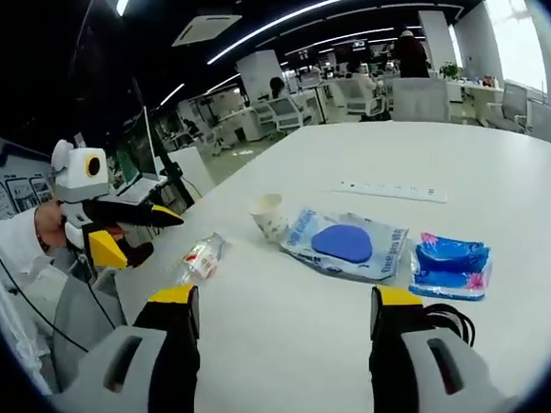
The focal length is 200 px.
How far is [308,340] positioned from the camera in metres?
0.219

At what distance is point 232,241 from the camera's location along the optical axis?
44.8 centimetres

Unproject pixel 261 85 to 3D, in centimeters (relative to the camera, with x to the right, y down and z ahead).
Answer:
(-41.6, -336.4, 484.6)

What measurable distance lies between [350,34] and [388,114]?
306.6 cm

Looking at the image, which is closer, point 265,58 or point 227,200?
point 227,200

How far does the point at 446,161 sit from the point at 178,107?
5.775 metres

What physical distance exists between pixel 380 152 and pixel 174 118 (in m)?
5.530

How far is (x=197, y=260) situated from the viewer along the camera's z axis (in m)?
0.349

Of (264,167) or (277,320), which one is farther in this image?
(264,167)

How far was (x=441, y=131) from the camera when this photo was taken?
54.7 centimetres

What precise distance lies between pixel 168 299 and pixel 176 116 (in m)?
5.778

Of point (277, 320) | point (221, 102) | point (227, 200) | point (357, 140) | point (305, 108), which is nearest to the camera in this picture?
point (277, 320)

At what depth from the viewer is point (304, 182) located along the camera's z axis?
56.4 cm

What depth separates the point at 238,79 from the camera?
4.862 metres

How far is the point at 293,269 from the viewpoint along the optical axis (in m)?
0.329

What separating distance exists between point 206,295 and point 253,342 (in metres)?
0.140

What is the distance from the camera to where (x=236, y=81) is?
15.964 ft

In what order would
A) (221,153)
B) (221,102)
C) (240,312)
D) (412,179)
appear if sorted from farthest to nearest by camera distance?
1. (221,102)
2. (221,153)
3. (412,179)
4. (240,312)

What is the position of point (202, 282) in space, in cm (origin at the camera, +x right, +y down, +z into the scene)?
(-14.5, 15.1, 36.0)

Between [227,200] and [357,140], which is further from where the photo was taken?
[357,140]

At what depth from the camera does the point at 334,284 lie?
0.915 feet

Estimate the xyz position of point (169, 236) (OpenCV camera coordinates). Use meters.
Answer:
(-0.330, 0.096, 0.562)

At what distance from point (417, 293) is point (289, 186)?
1.428 feet
